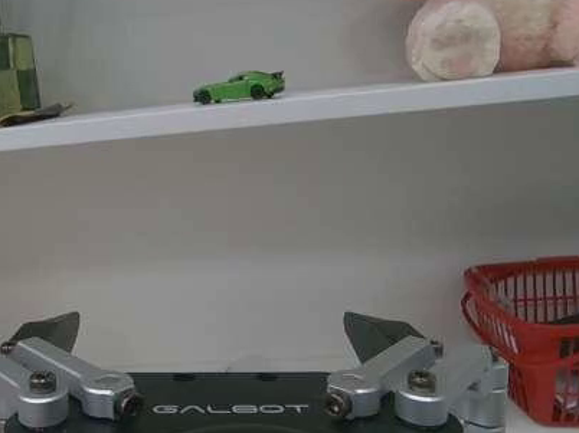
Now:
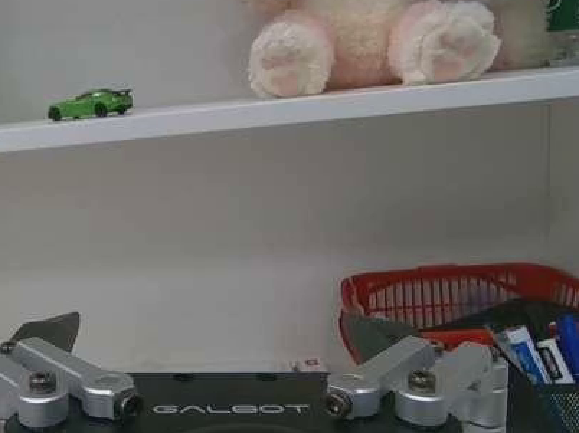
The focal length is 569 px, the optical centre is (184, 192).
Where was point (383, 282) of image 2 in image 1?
[503, 273]
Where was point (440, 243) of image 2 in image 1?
[562, 234]
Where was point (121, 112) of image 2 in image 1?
[270, 96]
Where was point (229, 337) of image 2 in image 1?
[338, 330]
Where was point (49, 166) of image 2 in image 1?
[157, 154]
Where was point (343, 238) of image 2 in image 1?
[461, 228]
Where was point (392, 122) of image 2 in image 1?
[517, 110]
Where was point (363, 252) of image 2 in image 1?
[481, 243]
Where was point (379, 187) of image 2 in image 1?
[501, 177]
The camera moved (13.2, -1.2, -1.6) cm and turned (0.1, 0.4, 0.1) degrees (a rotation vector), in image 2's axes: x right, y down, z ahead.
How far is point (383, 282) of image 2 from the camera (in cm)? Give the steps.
Match in image 1: (503, 273)
Lens distortion: small
With the camera's turn undone = (503, 273) rotated by (-0.1, -0.4, -0.1) degrees = (498, 273)
Shift in x = 498 - 383 = 115 px
Pixels from centre = 498 - 184 = 314 px
Depth = (focal length · move right - pixels from centre · move ahead) / shift = (569 · 13.2 - 314 · (-1.6)) / 115 = (7510.8 - (-502.4)) / 115 = 8013.2 / 115 = 69.7 cm
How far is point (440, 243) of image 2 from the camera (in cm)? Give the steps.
Match in image 1: (562, 234)
Lens distortion: small
With the camera's turn undone = (562, 234) rotated by (-0.1, -0.4, -0.1) degrees = (556, 234)
Shift in x = 556 - 440 = 116 px
Pixels from centre = 556 - 184 = 372 px
Depth = (focal length · move right - pixels from centre · move ahead) / shift = (569 · 13.2 - 372 · (-1.6)) / 116 = (7510.8 - (-595.2)) / 116 = 8106 / 116 = 69.9 cm
